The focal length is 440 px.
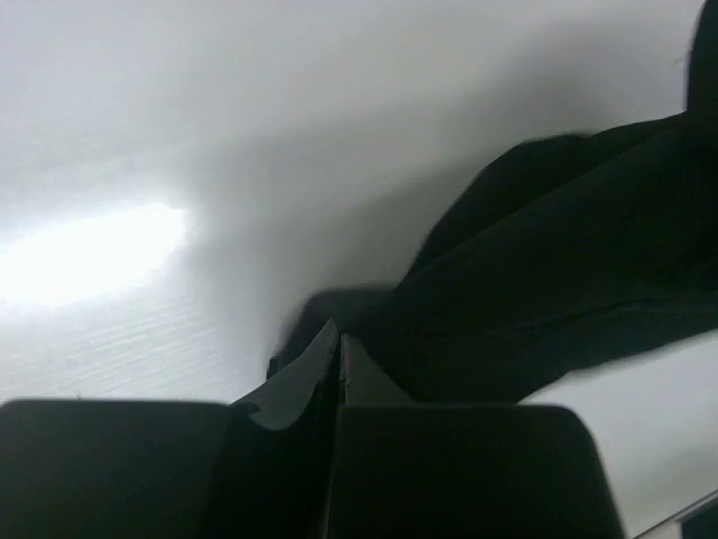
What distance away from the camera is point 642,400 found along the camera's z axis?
390mm

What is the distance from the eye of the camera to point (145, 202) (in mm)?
251

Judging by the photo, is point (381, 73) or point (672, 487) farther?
point (672, 487)

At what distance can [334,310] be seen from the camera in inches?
11.44

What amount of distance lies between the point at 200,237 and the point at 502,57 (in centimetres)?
23.8

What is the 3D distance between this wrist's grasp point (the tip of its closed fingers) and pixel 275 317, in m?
0.141

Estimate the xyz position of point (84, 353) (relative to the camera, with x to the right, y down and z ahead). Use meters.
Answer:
(-0.158, 0.046, 0.251)

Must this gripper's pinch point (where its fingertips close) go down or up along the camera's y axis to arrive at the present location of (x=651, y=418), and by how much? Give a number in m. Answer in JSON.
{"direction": "down", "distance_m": 0.115}

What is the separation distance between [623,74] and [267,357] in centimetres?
34.0

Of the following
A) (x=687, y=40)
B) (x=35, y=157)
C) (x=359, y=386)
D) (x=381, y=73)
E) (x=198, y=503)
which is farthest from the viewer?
(x=687, y=40)

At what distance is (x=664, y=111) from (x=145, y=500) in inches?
17.45

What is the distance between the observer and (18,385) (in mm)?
243

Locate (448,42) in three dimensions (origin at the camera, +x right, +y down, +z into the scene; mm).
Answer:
(60, -155, 292)

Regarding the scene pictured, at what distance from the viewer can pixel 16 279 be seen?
23.7 cm

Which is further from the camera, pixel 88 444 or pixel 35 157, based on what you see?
pixel 35 157

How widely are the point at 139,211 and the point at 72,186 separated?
0.118 feet

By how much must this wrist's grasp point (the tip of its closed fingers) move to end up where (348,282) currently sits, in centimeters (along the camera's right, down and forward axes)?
(-0.1, -1.1, 14.3)

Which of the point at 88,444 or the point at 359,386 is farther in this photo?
the point at 359,386

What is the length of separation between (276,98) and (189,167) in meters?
0.067

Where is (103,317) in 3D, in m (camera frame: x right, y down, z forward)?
(-0.147, 0.025, 0.252)

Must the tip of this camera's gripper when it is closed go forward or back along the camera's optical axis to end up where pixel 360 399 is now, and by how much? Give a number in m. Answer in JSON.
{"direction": "back", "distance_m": 0.069}

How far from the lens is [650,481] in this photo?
0.406m

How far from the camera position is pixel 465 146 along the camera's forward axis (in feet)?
1.003

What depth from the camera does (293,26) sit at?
26.2 cm

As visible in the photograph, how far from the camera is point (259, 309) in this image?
278 millimetres

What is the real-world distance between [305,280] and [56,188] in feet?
0.484

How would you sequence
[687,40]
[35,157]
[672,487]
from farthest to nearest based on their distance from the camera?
[672,487] > [687,40] > [35,157]
